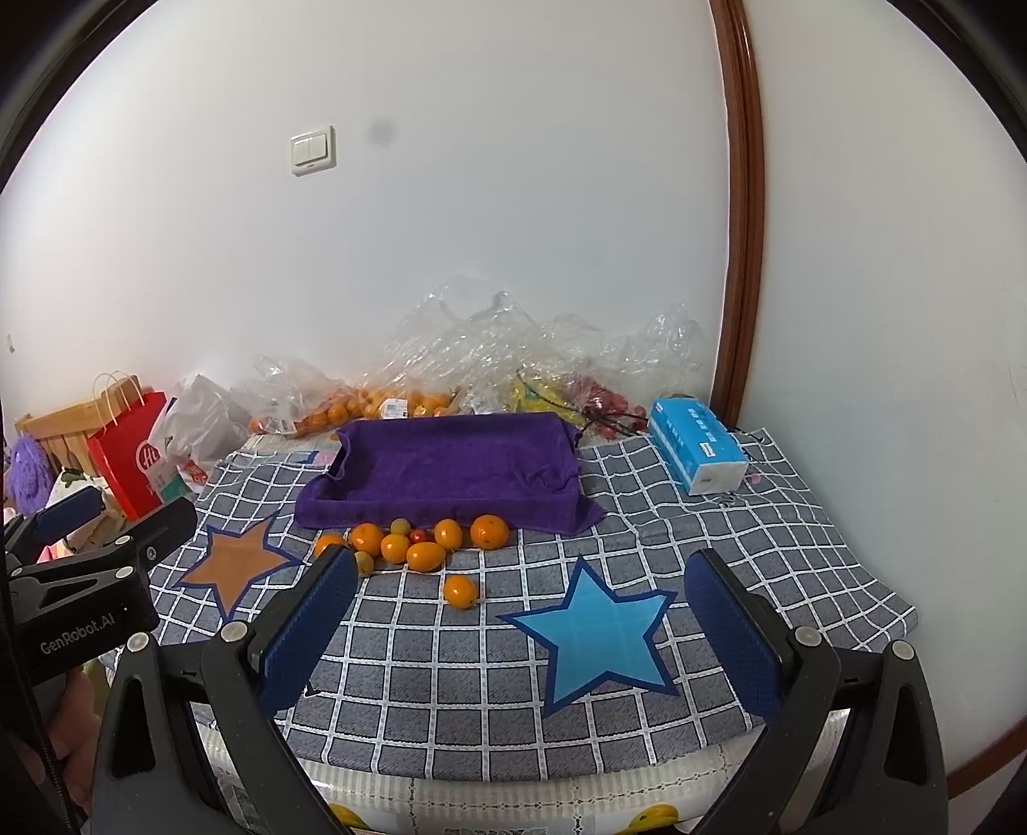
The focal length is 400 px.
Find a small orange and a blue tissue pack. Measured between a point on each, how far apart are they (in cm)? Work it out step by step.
Small orange: pixel (490, 532), depth ≈ 41.8 cm
Blue tissue pack: pixel (700, 450), depth ≈ 47.1 cm
Gap across the image ≈ 27.7 cm
Depth gap = 47.1 - 41.8 = 5.3 cm
Straight-line distance = √(gap across the image² + depth gap²) = √(27.7² + 5.3²) = 28.2 cm
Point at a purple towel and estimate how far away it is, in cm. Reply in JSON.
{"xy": [425, 471], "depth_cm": 55.0}
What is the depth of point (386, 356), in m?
0.658
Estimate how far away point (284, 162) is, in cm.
51.0
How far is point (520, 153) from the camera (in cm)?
55.0
